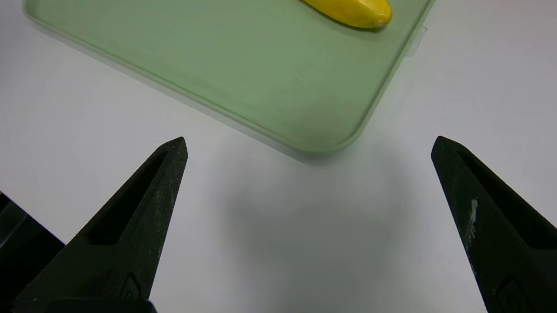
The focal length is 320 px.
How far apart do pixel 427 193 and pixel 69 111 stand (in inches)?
11.89

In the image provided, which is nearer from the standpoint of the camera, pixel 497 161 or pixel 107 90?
pixel 497 161

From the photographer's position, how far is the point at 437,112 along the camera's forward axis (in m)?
0.223

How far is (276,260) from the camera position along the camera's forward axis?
20.8 centimetres

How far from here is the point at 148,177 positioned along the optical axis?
0.094 m

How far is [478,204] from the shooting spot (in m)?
0.087

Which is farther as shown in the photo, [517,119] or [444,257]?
[517,119]

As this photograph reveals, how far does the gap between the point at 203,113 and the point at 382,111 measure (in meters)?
0.138

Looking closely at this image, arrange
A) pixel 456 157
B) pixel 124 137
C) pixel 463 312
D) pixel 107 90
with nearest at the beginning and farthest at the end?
pixel 456 157
pixel 463 312
pixel 124 137
pixel 107 90

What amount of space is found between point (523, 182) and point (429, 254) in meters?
0.075

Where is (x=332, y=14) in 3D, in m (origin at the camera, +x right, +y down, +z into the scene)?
(0.043, -0.112, 0.253)

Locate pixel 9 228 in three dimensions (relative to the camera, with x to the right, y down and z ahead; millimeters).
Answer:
(-328, 88, 388)

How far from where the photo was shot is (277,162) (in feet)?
0.762

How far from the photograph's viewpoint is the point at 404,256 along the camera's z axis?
7.65 inches

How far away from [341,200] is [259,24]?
0.168 metres

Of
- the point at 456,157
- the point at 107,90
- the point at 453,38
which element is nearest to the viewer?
the point at 456,157

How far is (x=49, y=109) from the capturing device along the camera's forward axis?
293 millimetres

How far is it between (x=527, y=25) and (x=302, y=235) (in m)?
0.226

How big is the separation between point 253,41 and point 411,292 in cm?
22.1

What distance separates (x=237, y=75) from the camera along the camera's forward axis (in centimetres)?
26.4

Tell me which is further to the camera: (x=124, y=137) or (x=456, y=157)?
(x=124, y=137)

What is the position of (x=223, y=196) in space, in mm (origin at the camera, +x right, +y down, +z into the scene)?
(-40, 29, 231)

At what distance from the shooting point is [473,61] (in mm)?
232
